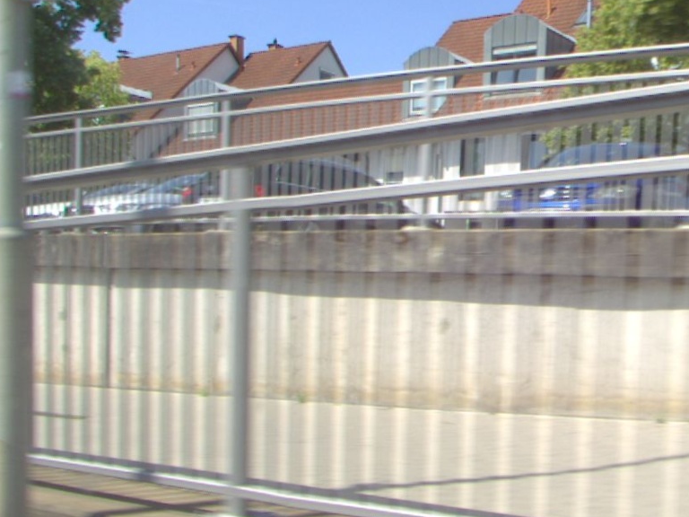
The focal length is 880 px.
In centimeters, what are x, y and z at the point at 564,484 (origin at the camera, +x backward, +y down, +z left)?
(-404, 103, -105)

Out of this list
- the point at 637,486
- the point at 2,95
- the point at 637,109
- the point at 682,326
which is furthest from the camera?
the point at 682,326

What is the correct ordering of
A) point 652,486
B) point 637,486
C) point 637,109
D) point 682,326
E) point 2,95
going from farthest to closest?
point 682,326
point 637,486
point 652,486
point 2,95
point 637,109

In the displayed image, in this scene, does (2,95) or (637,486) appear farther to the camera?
(637,486)

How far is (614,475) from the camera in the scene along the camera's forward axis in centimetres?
433

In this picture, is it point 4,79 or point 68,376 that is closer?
point 4,79

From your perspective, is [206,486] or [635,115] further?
[206,486]

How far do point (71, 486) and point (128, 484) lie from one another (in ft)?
1.37

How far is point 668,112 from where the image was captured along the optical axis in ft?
7.06

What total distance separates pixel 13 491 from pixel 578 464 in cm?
271

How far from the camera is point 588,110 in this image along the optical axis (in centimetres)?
232

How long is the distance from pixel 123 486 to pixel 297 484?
0.74m

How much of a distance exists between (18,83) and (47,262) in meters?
0.84

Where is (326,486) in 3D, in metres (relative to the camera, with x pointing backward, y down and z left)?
(-4.07, 1.00, 0.07)

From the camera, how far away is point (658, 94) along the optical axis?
2.16 m

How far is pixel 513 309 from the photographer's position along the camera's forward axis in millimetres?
6899

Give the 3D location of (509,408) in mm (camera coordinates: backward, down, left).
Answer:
(-6878, 1146, -1312)

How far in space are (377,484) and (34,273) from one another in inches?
65.3

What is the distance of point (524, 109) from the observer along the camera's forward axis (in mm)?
2441

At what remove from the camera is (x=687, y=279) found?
5.96 meters

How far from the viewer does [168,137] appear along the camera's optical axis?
31.9 feet

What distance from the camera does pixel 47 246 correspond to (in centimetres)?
403

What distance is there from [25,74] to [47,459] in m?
2.19
